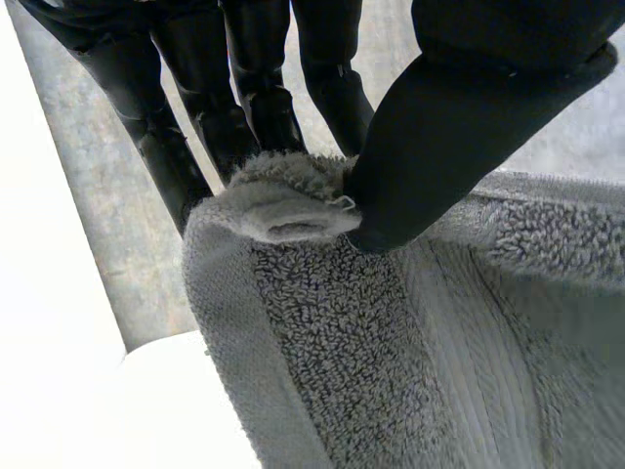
What's the 3D distance the point at (121, 294) to the point at (610, 117)?
Answer: Estimated: 921 mm.
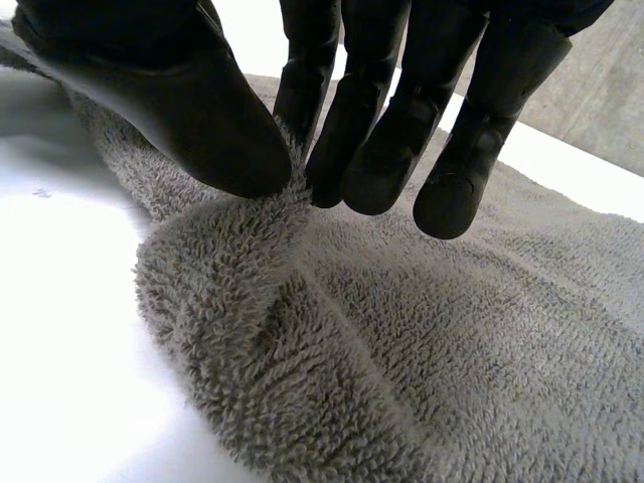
What's the 3D distance the point at (611, 121) to the point at (582, 116)?
Answer: Estimated: 41 mm.
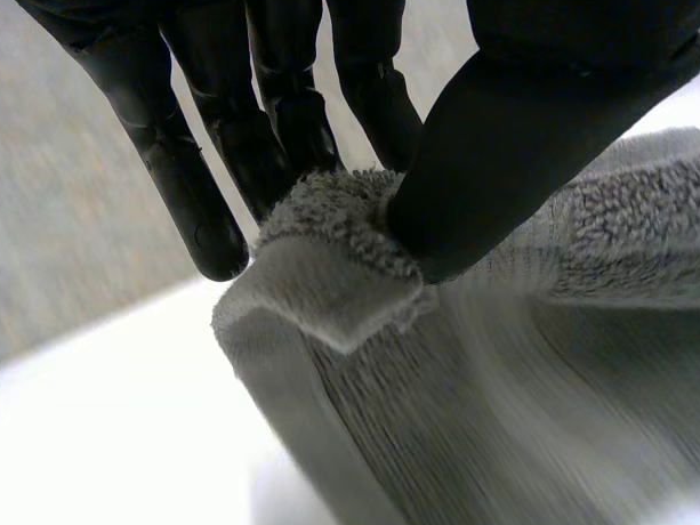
What's the 3D distance the point at (686, 102) to the point at (0, 459)?
Answer: Estimated: 868 mm.
